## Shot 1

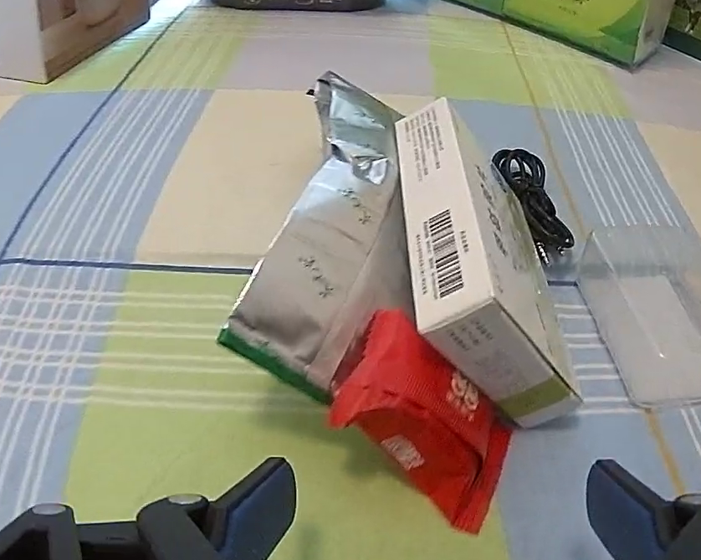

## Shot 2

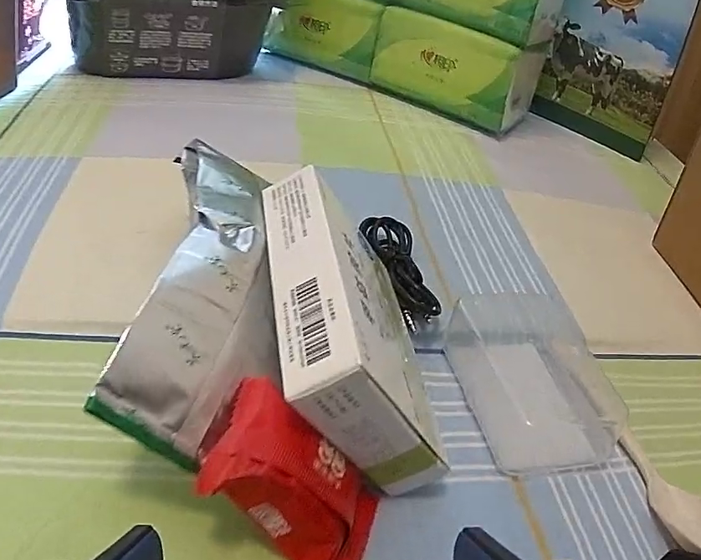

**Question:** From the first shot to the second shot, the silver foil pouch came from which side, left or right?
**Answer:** Right.

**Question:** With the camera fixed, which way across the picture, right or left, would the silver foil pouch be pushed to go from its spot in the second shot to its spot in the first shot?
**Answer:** Right.

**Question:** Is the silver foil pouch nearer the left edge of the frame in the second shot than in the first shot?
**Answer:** Yes.

